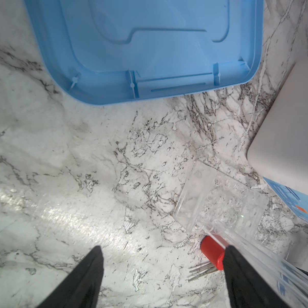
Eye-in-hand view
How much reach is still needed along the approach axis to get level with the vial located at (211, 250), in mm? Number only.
104

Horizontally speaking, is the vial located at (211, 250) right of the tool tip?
Yep.

